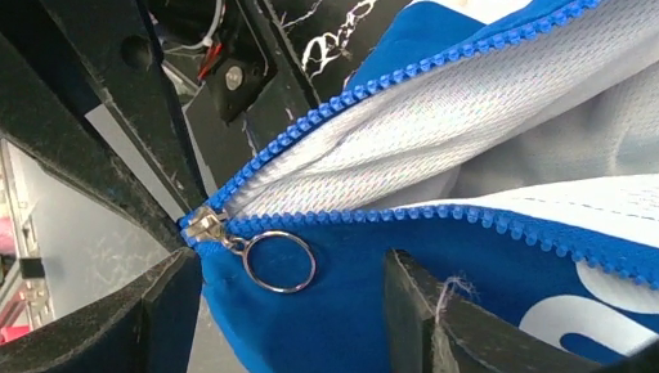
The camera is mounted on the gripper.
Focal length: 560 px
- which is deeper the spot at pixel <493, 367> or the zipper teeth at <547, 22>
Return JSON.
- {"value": "zipper teeth at <547, 22>"}
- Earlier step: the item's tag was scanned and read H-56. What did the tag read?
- The tag read H-56.
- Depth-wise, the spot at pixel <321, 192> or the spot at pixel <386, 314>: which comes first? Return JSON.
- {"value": "spot at pixel <386, 314>"}
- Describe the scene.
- A blue fabric item with a white mesh lining lies partly unzipped, with its blue zipper spreading open to the right. A metal slider with a ring pull sits where the two rows of teeth meet. Dark gripper parts reach in from the left and bottom, over a dark surface with white vein-like markings.
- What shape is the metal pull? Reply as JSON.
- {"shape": "ring"}
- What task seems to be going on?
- Working a zipper on blue fabric
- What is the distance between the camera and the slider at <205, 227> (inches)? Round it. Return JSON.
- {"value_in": 6}
